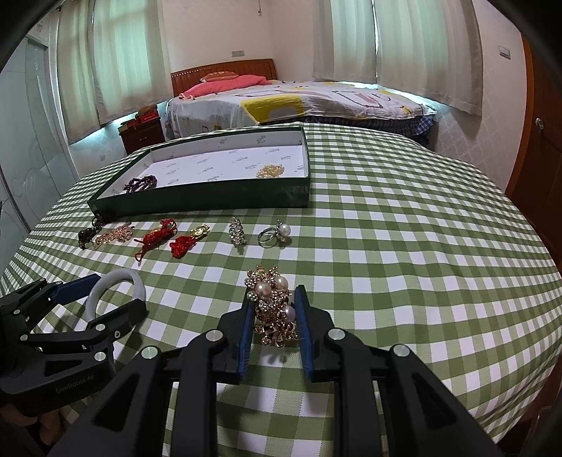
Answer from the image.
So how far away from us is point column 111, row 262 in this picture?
18.8 centimetres

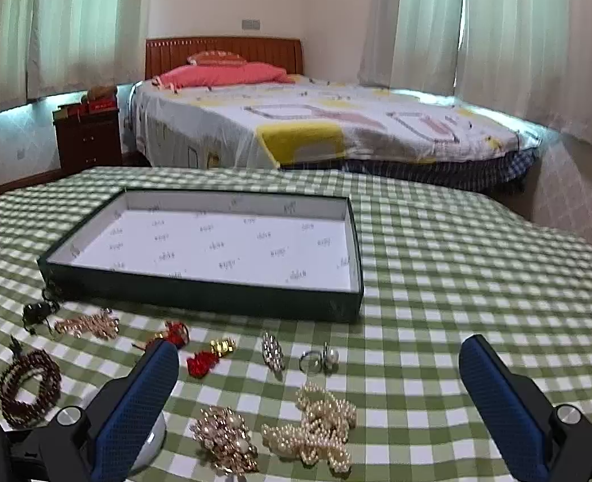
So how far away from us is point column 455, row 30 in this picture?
154.2 centimetres

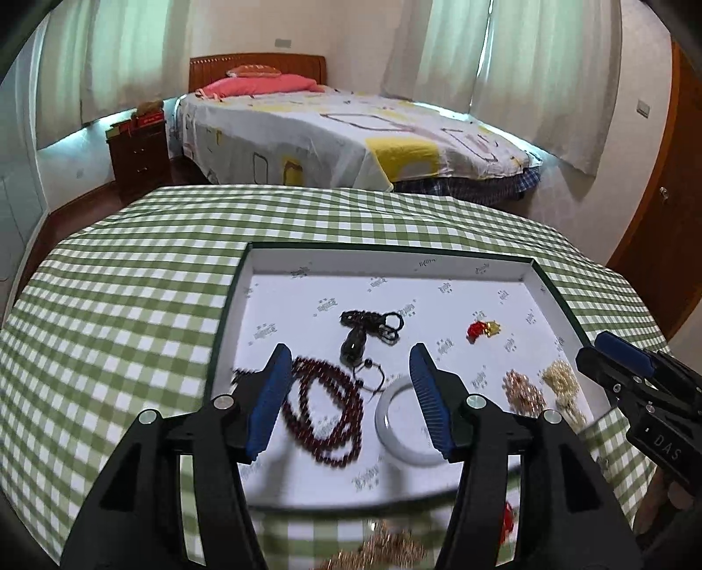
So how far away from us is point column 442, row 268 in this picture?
27.9 centimetres

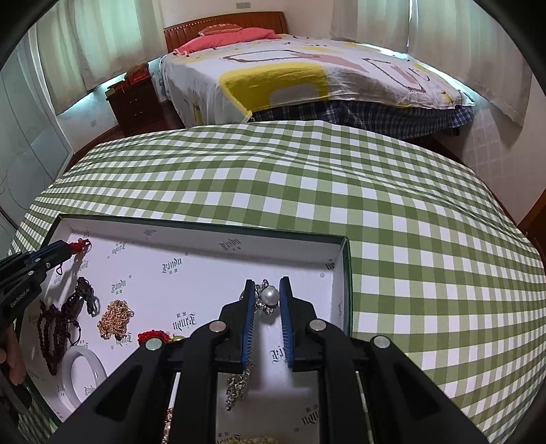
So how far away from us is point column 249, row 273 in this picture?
15.0 centimetres

